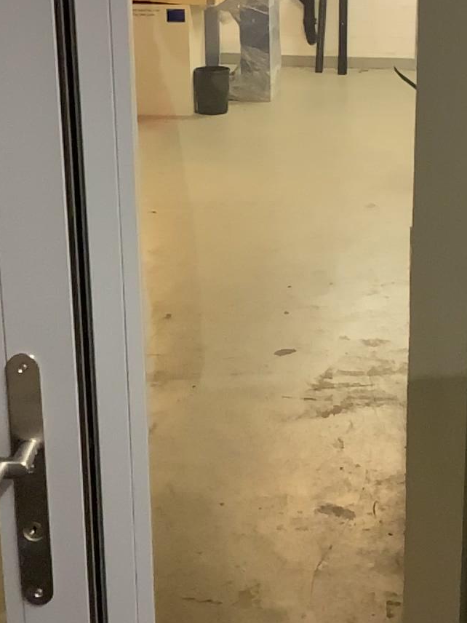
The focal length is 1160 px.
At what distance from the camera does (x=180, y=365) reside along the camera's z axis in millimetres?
4590

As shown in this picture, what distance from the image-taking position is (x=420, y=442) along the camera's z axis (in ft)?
7.00

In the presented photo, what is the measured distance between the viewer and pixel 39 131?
107 cm

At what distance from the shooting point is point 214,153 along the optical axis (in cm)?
344

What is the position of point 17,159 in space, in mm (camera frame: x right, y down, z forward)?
(-203, -143, 1084)

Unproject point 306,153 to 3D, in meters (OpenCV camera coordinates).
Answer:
(0.22, -0.48, 3.47)

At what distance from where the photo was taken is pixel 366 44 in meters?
3.41

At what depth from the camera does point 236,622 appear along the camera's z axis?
3.10 metres

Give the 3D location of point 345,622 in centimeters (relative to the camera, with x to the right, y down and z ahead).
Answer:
(29, 80, 310)

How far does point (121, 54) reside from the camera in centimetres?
122

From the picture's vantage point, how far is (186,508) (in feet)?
12.1

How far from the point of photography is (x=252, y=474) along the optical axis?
12.7 feet
